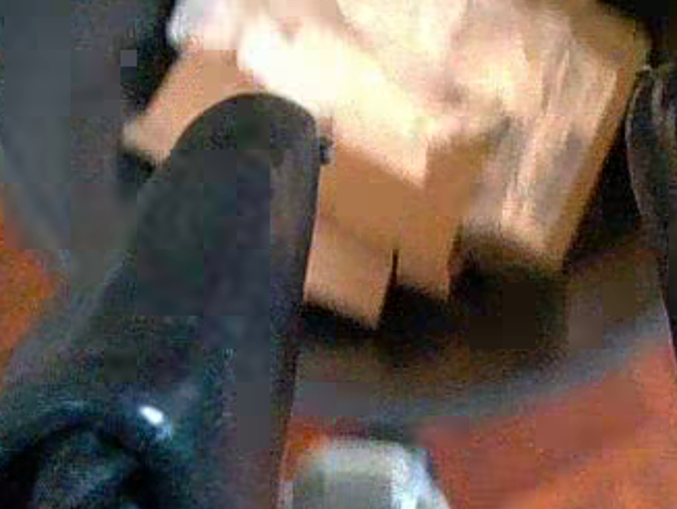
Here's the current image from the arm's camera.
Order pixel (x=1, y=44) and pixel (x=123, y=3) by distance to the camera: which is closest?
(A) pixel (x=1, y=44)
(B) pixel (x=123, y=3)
A
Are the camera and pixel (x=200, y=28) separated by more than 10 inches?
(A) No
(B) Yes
B
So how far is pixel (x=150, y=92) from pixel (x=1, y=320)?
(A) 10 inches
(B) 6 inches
A
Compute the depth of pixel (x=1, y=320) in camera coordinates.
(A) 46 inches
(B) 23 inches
B
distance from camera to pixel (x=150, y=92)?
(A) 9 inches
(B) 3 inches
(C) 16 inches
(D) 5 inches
C
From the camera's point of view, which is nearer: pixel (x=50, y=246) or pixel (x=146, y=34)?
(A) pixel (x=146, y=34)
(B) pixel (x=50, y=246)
B
